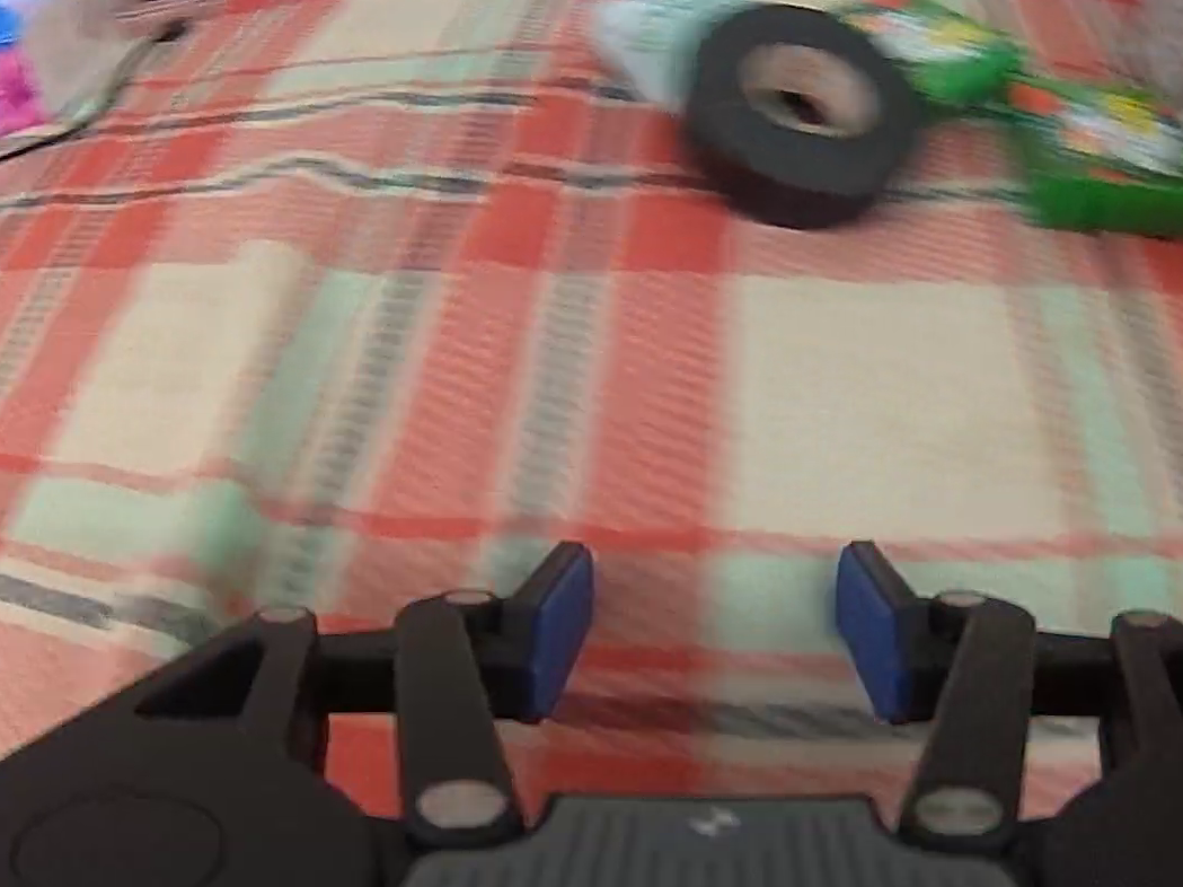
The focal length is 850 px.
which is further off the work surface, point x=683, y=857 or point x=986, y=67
Of point x=683, y=857 and point x=986, y=67, point x=683, y=857 is higher.
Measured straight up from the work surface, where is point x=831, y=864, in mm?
Measured up from the work surface, point x=831, y=864 is at 82 millimeters.
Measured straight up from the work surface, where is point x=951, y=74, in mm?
Relative to the work surface, the height of point x=951, y=74 is 17 millimeters.
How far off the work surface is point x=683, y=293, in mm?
Measured up from the work surface, point x=683, y=293 is at 0 millimeters.
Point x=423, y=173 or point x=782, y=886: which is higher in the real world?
The one that's higher is point x=782, y=886.
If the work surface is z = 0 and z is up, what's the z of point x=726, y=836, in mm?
Relative to the work surface, the height of point x=726, y=836 is 80 millimeters.
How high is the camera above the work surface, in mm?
The lens's height over the work surface is 147 millimeters.
